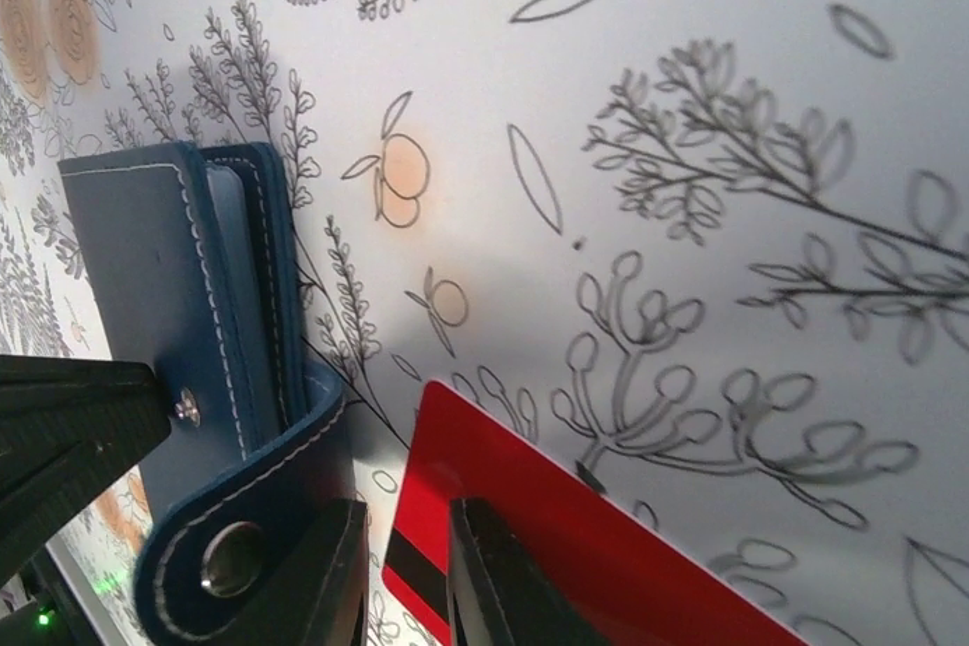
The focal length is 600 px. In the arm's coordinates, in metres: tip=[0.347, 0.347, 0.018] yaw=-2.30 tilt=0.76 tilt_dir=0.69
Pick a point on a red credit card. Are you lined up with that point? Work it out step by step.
Red credit card: pixel (638, 589)
Where the gripper would land if lowered straight down: (444, 509)
Offset right in the picture ≈ 0.033 m
Offset up in the picture ≈ 0.004 m
Picture right, in the arm's axes = (cos(yaw), sin(yaw)) = (cos(-2.30), sin(-2.30)) = (-0.666, -0.746)
Picture up, in the arm's axes = (-sin(yaw), cos(yaw)) = (0.746, -0.666)
Move = offset right × picture right + offset up × picture up = 0.033 × (-0.666, -0.746) + 0.004 × (0.746, -0.666) = (-0.019, -0.027) m
Goal = tip + move = (0.347, 0.347) + (-0.019, -0.027) = (0.328, 0.320) m
Distance to move = √((-0.019)² + (-0.027)²) = 0.033 m
Lined up (within 0.02 m)? 0.033 ≥ 0.02, so no
